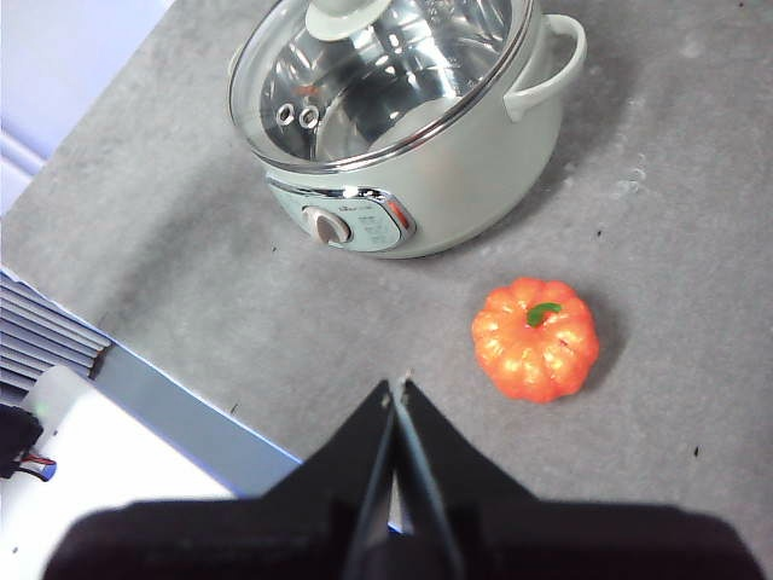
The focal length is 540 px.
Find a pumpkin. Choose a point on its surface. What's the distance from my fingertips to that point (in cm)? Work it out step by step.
Where the fingertips would meet: at (395, 393), depth ≈ 13.4 cm
Pumpkin: at (535, 340), depth ≈ 34.0 cm
Forward = object depth - fingertip depth = 34.0 - 13.4 = 20.6 cm
Right of the fingertips ≈ 8.7 cm
Down from the fingertips ≈ 0.7 cm
Total distance = √(forward² + right² + down²) = √(20.6² + 8.7² + 0.7²) = 22.4 cm
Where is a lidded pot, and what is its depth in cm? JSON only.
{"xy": [412, 181], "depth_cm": 36.0}
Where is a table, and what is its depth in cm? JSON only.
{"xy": [676, 156], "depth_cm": 41.6}
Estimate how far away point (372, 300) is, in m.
0.464
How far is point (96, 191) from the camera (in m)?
0.708
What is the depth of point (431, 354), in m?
0.420
